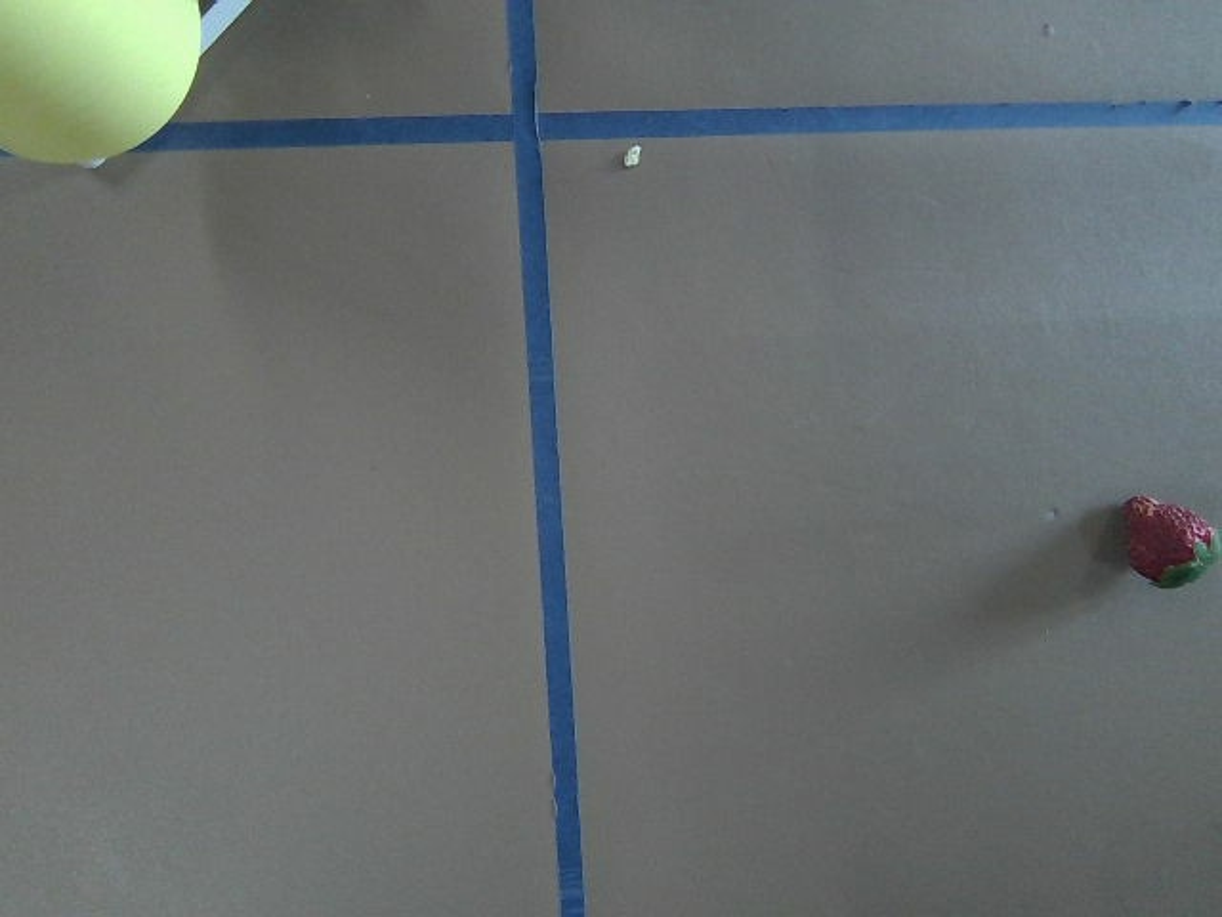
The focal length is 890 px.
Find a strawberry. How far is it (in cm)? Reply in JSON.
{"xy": [1173, 543], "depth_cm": 34.3}
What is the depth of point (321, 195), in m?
0.33
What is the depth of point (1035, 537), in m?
0.36
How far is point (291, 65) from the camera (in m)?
0.32
